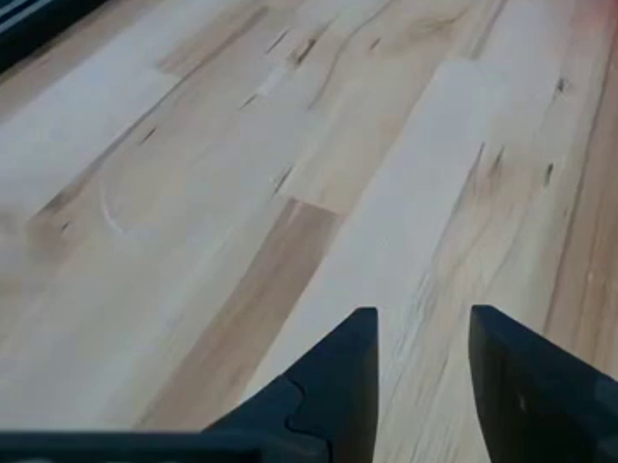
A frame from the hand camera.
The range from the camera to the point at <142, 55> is 35.0 centimeters.
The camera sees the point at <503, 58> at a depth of 33.5 centimeters.
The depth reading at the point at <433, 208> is 26.1 centimeters.
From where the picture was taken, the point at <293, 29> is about 36.3 centimeters away.
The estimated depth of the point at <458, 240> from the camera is 24.8 centimeters.
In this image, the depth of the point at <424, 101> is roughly 31.3 centimeters.
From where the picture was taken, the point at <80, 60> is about 34.9 centimeters away.
